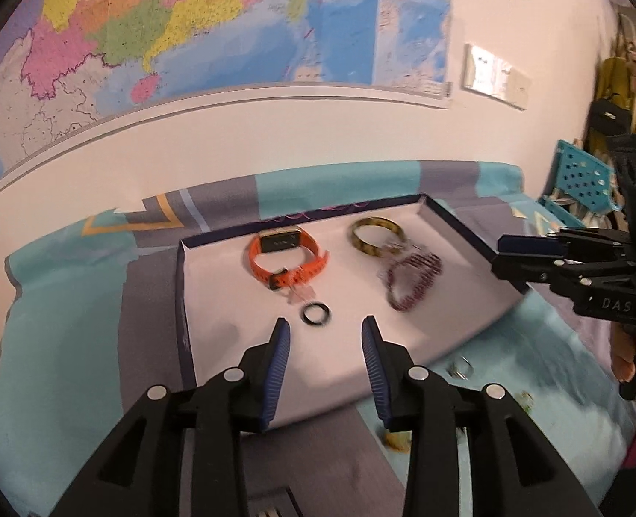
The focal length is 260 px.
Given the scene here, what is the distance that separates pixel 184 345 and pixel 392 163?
355 mm

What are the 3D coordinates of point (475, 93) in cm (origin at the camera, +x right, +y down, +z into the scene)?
(27.8, -29.5, 33.6)

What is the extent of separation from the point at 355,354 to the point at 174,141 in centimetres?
28.6

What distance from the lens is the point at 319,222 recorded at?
0.919 ft

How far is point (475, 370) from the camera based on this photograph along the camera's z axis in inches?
6.69

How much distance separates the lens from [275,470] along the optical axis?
0.119m

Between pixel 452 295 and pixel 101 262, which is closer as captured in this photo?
pixel 452 295

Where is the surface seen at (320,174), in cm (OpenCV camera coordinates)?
(0.3, -10.9, 32.9)

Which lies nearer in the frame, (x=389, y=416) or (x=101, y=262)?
(x=389, y=416)

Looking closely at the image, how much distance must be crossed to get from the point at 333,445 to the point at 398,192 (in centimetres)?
35.0

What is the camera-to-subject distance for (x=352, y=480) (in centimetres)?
11.6

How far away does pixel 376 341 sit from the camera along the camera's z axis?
0.098 metres

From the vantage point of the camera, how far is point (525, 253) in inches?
6.07

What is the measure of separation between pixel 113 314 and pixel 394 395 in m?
0.253

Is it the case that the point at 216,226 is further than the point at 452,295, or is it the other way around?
the point at 216,226

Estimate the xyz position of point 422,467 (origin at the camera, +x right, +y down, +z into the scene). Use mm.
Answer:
(23, 46, 41)

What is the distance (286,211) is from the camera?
333 millimetres

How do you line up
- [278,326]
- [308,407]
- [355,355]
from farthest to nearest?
1. [355,355]
2. [308,407]
3. [278,326]

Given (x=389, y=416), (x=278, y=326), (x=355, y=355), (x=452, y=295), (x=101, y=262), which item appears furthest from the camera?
(x=101, y=262)

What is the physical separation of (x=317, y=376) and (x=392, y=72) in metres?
0.365

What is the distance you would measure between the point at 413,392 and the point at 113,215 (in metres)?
0.341

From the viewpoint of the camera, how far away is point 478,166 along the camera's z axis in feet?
1.407

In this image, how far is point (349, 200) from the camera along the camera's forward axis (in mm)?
358
